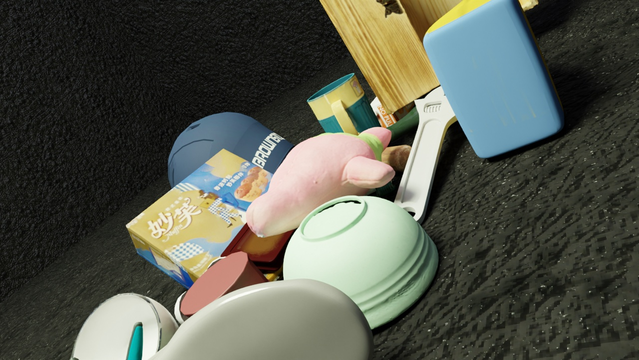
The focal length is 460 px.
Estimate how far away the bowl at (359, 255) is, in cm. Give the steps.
Opposite edges: (302, 220), (425, 291)
True span ≈ 13.2 cm
Span in the image = √((425 − 302)² + (291 − 220)²) = 142 px
Depth = focal length × true span ÷ span in the image = 460 × 13.2 ÷ 142 = 42.8 cm
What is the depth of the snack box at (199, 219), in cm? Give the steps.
Opposite edges: (151, 263), (252, 163)
True span ≈ 21.4 cm
Span in the image = √((252 − 151)² + (263 − 163)²) = 142 px
Depth = focal length × true span ÷ span in the image = 460 × 21.4 ÷ 142 = 69.3 cm
